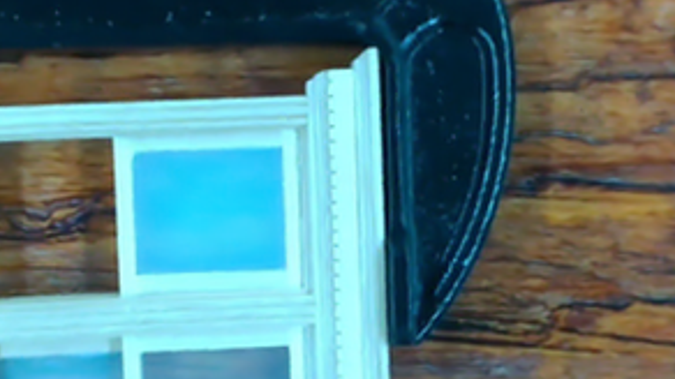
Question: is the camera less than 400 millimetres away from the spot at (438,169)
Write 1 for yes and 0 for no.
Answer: 1

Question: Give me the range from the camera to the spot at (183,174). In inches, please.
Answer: That's 13.0 inches.

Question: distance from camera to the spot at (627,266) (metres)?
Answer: Its depth is about 0.354 metres.

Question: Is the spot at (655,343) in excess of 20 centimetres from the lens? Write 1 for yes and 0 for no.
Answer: 1

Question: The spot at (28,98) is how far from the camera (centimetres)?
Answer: Its depth is about 33.4 centimetres.

